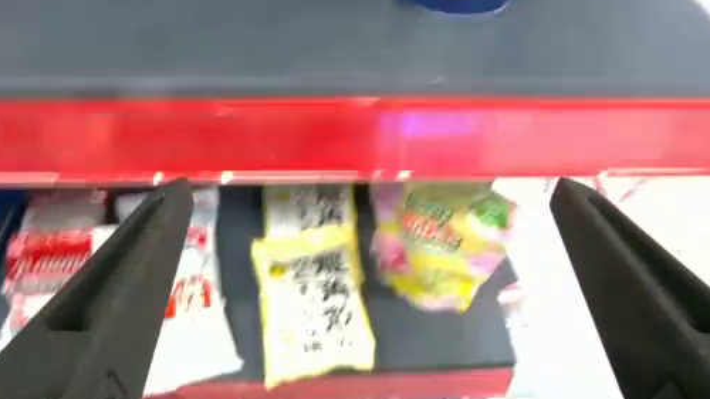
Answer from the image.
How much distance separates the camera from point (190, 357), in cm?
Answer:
32.1 cm or so.
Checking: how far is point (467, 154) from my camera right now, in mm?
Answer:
Around 220 mm.
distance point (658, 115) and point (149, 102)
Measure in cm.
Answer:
Roughly 22.5 cm.
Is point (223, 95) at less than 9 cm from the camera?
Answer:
no
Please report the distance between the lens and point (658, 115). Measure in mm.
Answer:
Its depth is about 219 mm.
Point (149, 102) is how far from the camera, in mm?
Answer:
It's roughly 194 mm from the lens.
